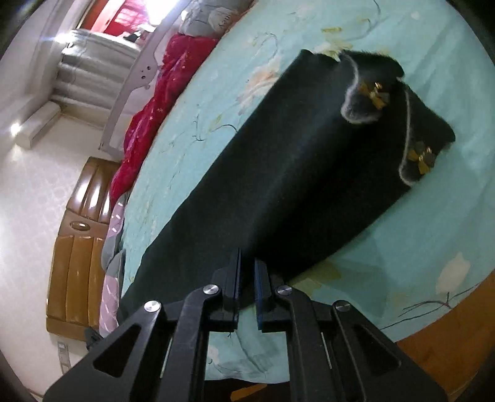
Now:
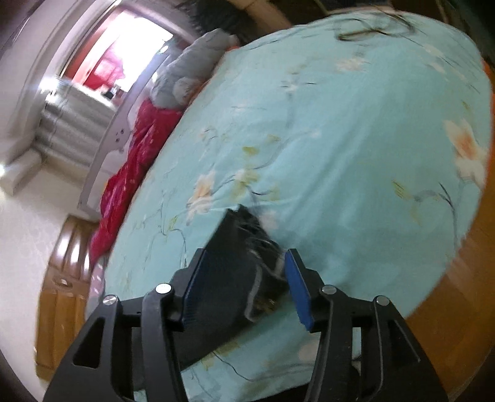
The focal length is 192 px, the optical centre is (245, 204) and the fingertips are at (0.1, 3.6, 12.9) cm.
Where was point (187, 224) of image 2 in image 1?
[241, 113]
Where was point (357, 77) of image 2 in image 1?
out of view
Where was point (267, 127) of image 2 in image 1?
[353, 11]
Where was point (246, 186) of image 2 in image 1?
[336, 52]
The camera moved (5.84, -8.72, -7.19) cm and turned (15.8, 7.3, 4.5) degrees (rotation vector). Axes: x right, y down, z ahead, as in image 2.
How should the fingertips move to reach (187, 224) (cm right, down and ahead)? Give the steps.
In image 1: (241, 113)
Lens distortion: too large to triangulate
Depth ≈ 32.7 cm
Right of the camera ≈ -10.1 cm
Down from the camera ≈ 3.5 cm
From the fingertips = (right, down, depth) - fingertips = (-10.1, 3.5, 32.7) - (0.1, 3.6, 12.9) = (-10.2, -0.1, 19.8) cm
Between the fingers? no
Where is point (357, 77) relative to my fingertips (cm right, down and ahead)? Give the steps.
In image 1: out of view, so can't triangulate
Depth ≈ 16.7 cm
Right of the camera ≈ 14.0 cm
Down from the camera ≈ -15.8 cm
From the fingertips = (right, down, depth) - fingertips = (14.0, -15.8, 16.7) - (0.1, 3.6, 12.9) = (13.9, -19.4, 3.8) cm
Between the fingers? no
